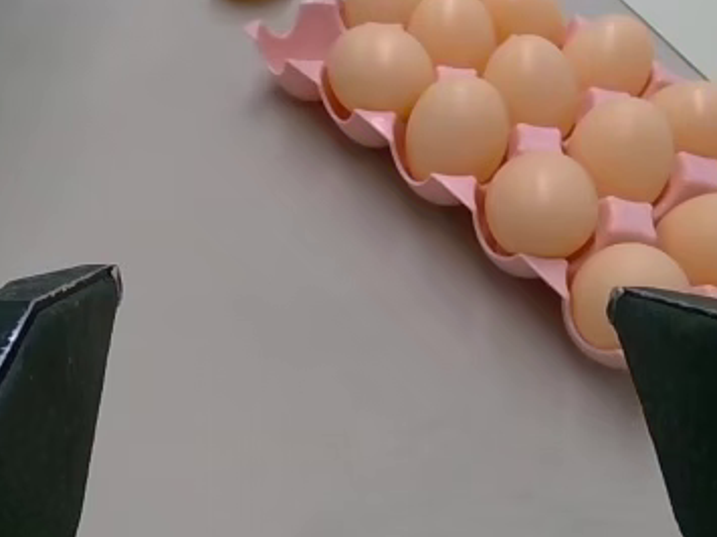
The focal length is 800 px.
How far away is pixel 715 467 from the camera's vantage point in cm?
8.3

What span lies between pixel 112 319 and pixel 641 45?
0.312 metres

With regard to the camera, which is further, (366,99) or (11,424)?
(366,99)

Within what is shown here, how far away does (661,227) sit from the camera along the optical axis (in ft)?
0.952

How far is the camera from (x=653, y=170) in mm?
303

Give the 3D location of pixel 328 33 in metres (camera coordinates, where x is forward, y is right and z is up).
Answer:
(0.370, -0.014, 0.110)

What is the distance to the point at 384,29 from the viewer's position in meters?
0.328

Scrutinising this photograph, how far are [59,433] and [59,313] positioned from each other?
12 mm

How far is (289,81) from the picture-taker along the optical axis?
350 mm

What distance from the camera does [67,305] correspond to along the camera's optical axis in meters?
0.080

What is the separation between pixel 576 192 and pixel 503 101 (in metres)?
0.060

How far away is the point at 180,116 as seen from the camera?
14.01 inches

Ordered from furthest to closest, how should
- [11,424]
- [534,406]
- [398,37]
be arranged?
[398,37], [534,406], [11,424]

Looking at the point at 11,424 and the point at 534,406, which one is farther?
the point at 534,406

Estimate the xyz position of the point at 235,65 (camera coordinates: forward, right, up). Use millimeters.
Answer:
(385, -60, 99)

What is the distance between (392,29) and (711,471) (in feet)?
0.899

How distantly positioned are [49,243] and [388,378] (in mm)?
140

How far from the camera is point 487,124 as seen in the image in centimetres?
30.5

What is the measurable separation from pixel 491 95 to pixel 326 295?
0.101 m

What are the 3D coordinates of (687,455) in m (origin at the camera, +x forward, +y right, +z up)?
(0.089, 0.036, -0.020)

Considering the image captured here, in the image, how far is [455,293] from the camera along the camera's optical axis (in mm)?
303

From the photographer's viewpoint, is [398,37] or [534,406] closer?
[534,406]

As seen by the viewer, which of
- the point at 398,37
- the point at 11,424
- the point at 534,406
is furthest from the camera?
the point at 398,37
